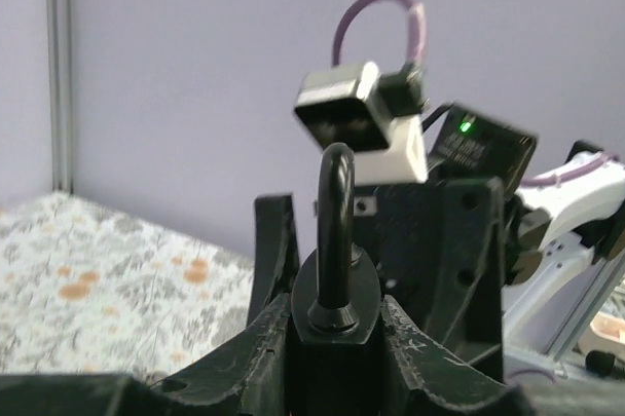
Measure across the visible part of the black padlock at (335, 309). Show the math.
Actual span ~ 2.3 cm
Edge pixels: (292, 308), (379, 311)
Span in pixels = sqrt((379 - 292)**2 + (311 - 308)**2) = 87 px
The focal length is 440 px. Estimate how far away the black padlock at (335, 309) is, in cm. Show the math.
Distance from the camera = focal length * actual span / span in pixels = 440 * 2.3 / 87 = 11.6 cm
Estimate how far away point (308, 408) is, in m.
0.116
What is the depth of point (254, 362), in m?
0.089
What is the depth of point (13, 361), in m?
0.521
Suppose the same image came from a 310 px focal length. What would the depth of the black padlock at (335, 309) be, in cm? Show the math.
Distance from the camera = focal length * actual span / span in pixels = 310 * 2.3 / 87 = 8.2 cm
